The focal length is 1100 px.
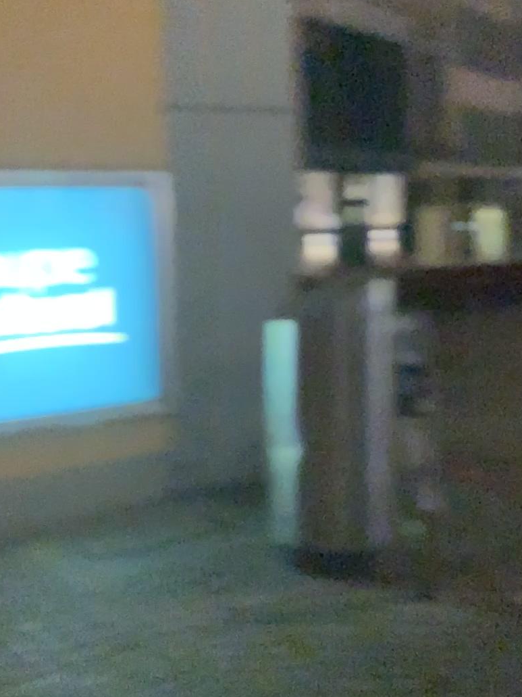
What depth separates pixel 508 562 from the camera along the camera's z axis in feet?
15.5

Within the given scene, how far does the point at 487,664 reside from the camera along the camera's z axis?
375cm

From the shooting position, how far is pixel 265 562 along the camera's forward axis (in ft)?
15.7

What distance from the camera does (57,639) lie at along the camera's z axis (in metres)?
4.01

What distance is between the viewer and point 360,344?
462 cm

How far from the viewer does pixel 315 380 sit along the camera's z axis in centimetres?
459

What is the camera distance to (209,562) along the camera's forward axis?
4795 millimetres

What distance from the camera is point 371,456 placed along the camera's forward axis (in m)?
4.73

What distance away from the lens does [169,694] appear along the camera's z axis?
356 centimetres
